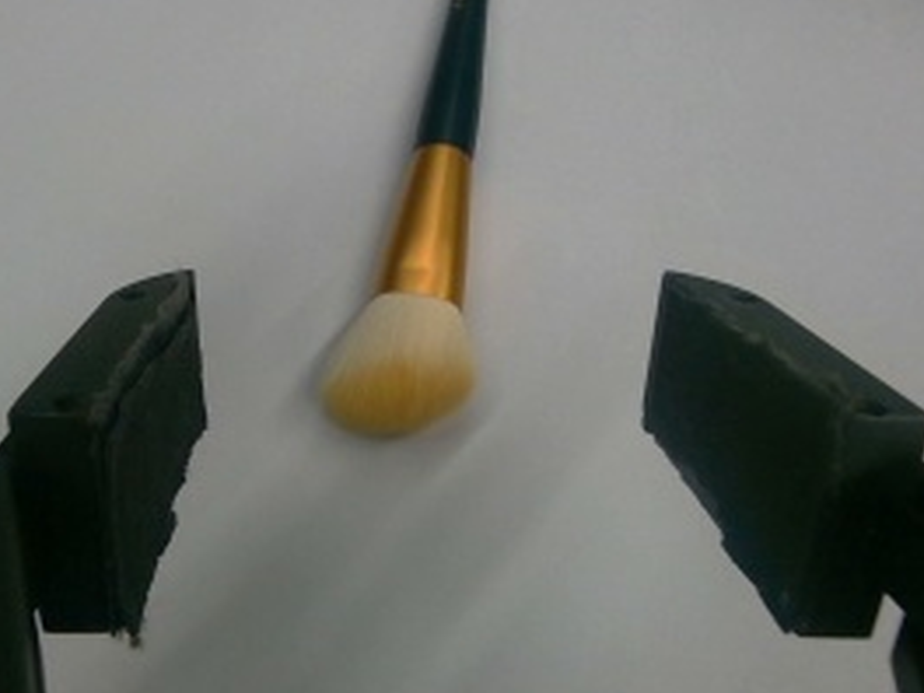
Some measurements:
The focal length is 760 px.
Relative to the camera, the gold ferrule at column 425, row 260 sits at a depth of 19 centimeters.
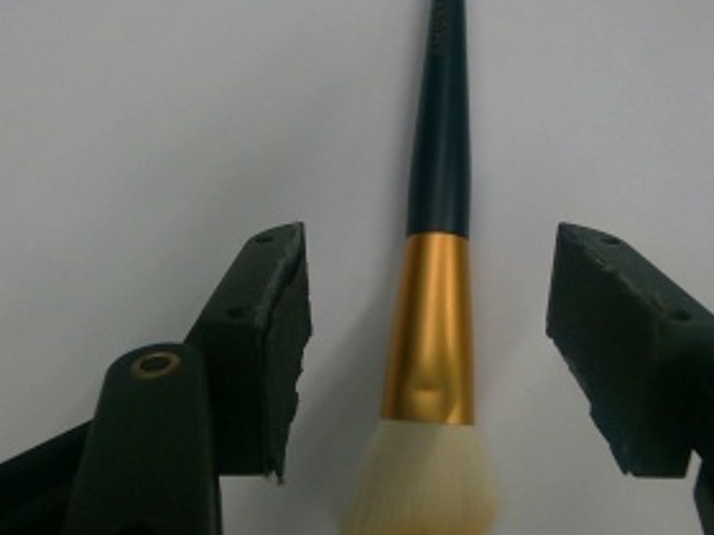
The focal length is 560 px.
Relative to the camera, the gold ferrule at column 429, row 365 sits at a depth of 13 centimeters.
